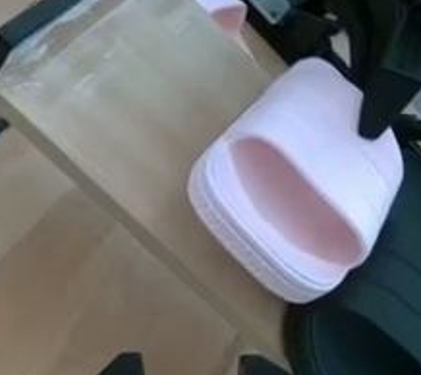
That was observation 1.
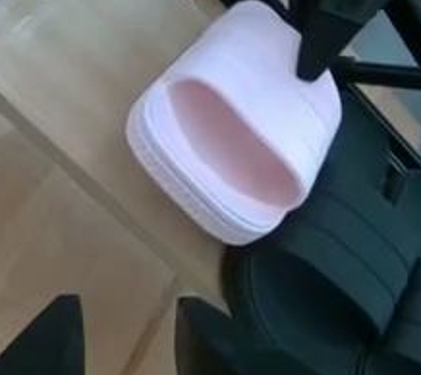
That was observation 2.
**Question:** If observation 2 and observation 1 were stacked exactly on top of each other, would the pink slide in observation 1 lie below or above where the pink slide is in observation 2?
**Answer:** below

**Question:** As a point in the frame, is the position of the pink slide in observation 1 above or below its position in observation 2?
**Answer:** below

